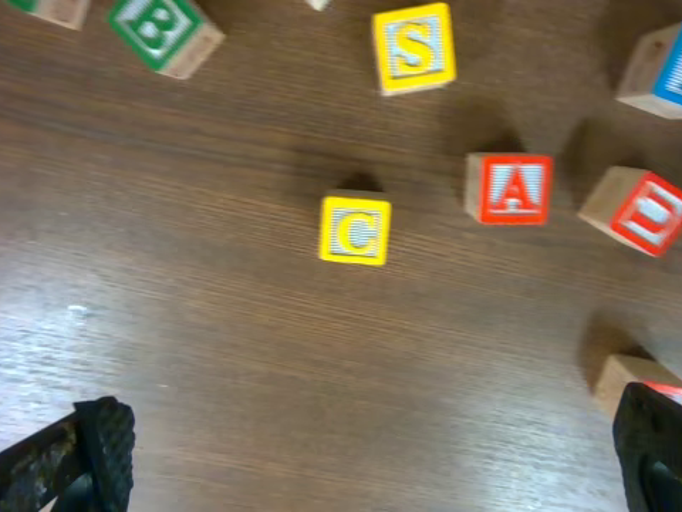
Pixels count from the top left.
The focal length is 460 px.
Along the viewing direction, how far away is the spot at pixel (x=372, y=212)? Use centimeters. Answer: Approx. 20.7 cm.
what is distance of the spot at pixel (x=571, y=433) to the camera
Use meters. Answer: Approx. 0.263 m.
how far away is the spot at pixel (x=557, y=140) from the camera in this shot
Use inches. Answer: Approx. 8.7 in.
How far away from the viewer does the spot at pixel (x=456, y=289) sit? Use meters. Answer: Approx. 0.244 m.
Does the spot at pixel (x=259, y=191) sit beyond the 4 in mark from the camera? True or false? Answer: True.
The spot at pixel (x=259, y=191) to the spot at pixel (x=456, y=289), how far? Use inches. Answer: Approx. 4.5 in.
